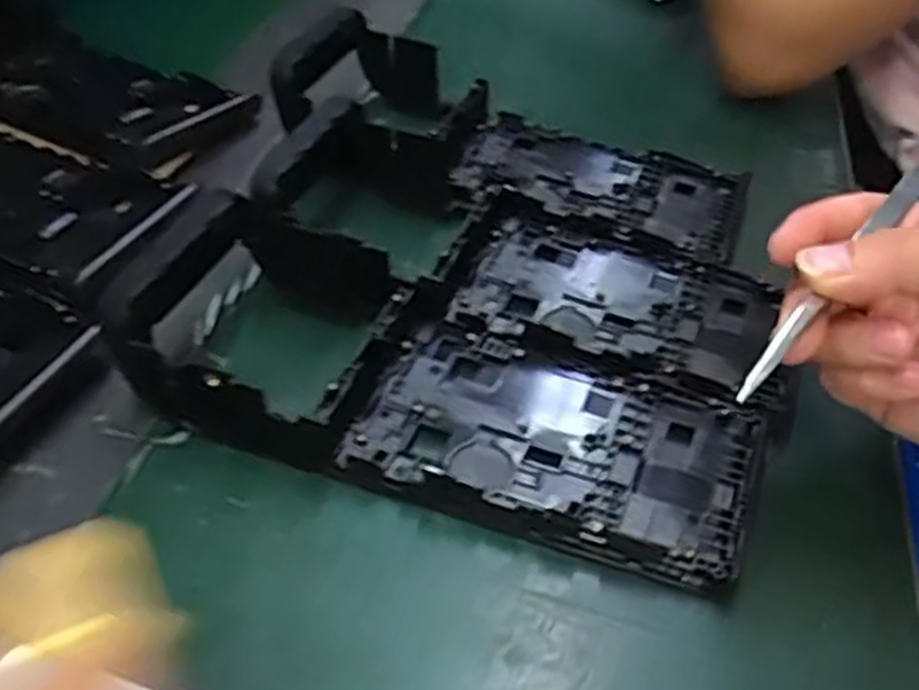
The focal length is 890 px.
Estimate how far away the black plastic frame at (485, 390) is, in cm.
30.4
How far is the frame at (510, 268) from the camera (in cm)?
36.2
